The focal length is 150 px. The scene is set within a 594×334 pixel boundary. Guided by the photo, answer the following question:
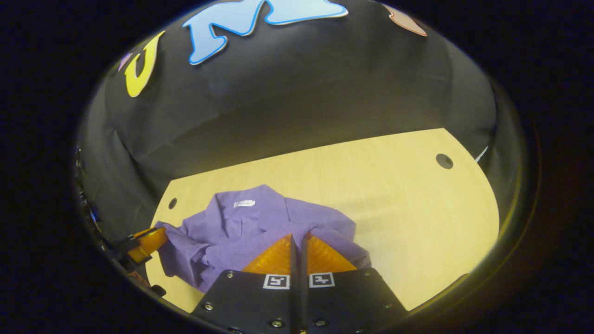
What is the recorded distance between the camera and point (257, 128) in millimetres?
377

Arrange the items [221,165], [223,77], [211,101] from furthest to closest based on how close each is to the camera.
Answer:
[221,165] → [211,101] → [223,77]

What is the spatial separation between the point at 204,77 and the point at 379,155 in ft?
1.61

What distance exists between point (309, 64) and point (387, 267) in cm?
46.3

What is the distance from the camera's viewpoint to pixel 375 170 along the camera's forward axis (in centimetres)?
31.4

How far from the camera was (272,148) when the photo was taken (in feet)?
1.42

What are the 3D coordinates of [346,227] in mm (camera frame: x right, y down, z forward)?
(81, 106, 221)

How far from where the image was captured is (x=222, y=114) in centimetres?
32.4

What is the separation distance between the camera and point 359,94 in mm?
300

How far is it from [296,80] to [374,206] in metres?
0.34

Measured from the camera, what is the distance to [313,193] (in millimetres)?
315

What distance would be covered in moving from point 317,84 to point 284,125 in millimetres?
148

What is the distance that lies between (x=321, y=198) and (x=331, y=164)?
0.11 metres

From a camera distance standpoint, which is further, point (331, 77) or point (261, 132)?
point (261, 132)

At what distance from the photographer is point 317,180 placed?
339mm

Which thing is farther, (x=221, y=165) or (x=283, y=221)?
(x=221, y=165)

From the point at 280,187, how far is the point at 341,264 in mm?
281

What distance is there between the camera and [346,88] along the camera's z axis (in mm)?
292

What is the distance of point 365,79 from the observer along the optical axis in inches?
10.41

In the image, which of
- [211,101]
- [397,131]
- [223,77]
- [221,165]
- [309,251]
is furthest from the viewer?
[221,165]

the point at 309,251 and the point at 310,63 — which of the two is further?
the point at 310,63

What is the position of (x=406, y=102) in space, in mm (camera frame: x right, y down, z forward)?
(313, -223, 296)

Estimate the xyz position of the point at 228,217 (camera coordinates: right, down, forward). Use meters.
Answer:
(-0.162, 0.124, 0.304)
